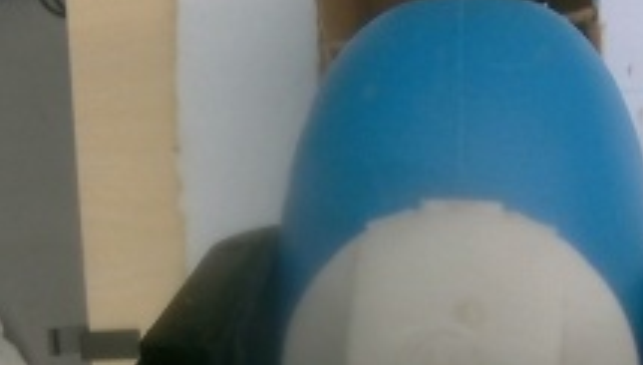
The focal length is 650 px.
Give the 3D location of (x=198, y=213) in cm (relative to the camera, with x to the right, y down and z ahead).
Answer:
(-7.8, 2.1, 43.0)

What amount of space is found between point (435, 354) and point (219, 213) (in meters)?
0.371

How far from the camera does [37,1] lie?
122.1cm

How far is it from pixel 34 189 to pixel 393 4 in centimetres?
99.4

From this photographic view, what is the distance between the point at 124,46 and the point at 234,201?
0.131m

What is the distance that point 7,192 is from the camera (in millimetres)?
1221

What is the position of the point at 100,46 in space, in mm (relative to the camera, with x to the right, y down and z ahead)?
(-145, -89, 461)

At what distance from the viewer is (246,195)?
421 millimetres

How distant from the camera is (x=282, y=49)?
16.58 inches

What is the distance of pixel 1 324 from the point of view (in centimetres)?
121.6

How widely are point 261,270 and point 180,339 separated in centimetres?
2.0

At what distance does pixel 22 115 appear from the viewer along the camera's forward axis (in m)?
1.223

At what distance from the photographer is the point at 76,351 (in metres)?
1.199

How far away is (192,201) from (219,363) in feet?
1.203

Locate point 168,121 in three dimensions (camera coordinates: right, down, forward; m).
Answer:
(-0.099, -0.039, 0.448)

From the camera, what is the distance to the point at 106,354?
0.458 m

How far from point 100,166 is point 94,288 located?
84 millimetres

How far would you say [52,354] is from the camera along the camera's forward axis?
1.205 metres
